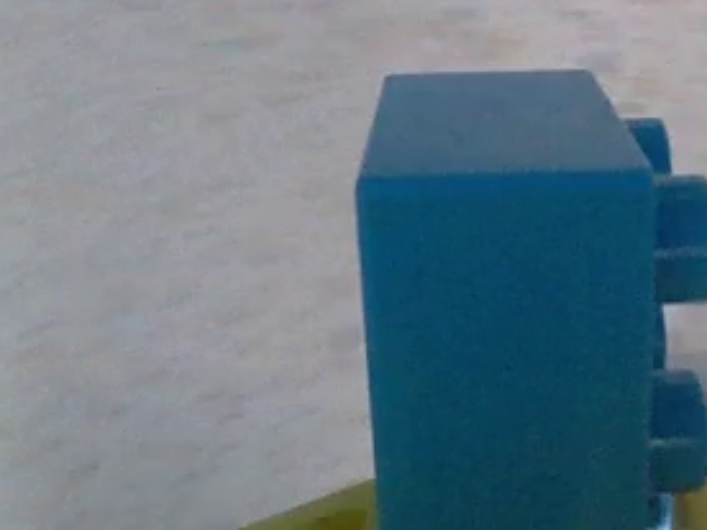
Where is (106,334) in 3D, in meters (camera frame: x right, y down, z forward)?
(-0.059, 0.016, 0.264)

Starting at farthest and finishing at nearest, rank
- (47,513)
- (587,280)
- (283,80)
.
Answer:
(47,513) > (283,80) > (587,280)

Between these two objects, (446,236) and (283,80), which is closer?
(446,236)

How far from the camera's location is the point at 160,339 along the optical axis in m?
0.256

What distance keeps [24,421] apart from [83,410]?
2.2cm

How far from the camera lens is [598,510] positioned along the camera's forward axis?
0.239ft

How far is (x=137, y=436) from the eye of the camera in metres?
0.271

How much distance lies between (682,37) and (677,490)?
111 mm

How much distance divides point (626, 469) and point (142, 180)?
0.611 feet

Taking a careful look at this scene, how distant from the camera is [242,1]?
0.694 feet

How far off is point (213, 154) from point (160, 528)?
0.348 ft

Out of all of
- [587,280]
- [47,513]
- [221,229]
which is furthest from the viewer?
[47,513]

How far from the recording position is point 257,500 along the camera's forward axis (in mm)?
258

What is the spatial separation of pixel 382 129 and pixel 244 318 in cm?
16.7

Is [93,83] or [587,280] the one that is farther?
[93,83]

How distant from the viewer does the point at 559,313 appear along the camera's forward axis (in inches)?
2.65

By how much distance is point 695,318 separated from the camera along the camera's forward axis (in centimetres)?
18.5

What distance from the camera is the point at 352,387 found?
0.232m

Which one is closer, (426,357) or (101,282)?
(426,357)

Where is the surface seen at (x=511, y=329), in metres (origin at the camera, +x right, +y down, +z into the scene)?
(0.011, 0.004, 0.068)

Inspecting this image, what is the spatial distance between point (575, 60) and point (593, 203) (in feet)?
0.403

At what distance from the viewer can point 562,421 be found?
0.231ft

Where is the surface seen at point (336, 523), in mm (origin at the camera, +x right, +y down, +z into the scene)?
(-1, 21, 85)
